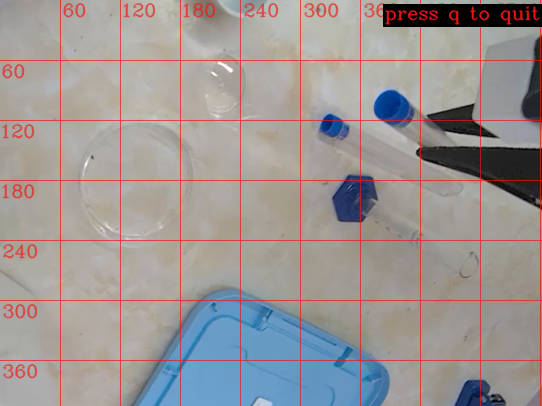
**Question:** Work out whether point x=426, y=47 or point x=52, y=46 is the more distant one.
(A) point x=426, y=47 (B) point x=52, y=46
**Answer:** A

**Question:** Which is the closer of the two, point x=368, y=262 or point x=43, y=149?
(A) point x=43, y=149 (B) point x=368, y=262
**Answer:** A

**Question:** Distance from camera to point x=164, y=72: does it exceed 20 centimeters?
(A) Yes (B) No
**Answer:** A

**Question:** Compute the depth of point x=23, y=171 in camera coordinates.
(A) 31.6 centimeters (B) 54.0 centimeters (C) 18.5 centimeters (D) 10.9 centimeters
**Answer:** A

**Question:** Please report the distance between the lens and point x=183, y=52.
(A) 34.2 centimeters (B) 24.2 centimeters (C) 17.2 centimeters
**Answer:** A

